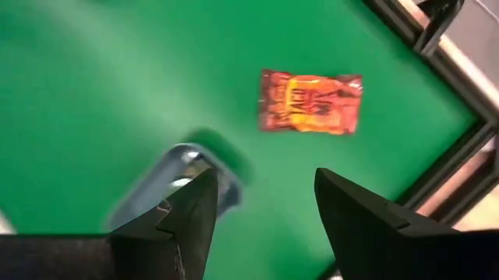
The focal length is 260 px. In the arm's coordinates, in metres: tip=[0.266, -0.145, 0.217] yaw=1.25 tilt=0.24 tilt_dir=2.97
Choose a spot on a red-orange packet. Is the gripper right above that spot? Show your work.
Red-orange packet: pixel (309, 101)
Going straight down, the gripper lands at: (262, 131)
Offset right in the picture ~ 0.059 m
Offset up in the picture ~ 0.039 m
Picture right, in the arm's axes = (cos(yaw), sin(yaw)) = (cos(1.25), sin(1.25)) = (0.315, 0.949)
Picture up, in the arm's axes = (-sin(yaw), cos(yaw)) = (-0.949, 0.315)
Move = offset right * picture right + offset up * picture up = 0.059 * (0.315, 0.949) + 0.039 * (-0.949, 0.315) = (-0.018, 0.068) m
New position = tip + move = (0.266, -0.145) + (-0.018, 0.068) = (0.248, -0.077) m
Length of the move = sqrt((-0.018)**2 + 0.068**2) = 0.070 m
Lined up (within 0.02 m)? 0.070 >= 0.02, so no
